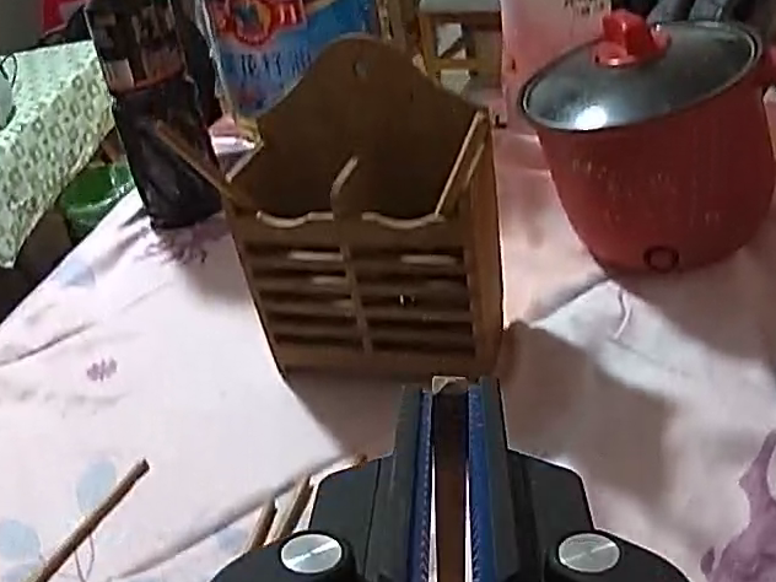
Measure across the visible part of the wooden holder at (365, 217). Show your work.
Real size ~ 20.2 cm
Edges: (351, 37), (373, 374)
Apparent size = sqrt((373 - 351)**2 + (374 - 37)**2) = 338 px
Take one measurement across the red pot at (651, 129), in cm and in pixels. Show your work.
Real size ~ 18.3 cm
Edges: (592, 253), (712, 22)
Apparent size = sqrt((712 - 592)**2 + (253 - 22)**2) = 260 px
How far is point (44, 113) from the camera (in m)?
1.703
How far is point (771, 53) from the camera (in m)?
0.455
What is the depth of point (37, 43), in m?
2.581
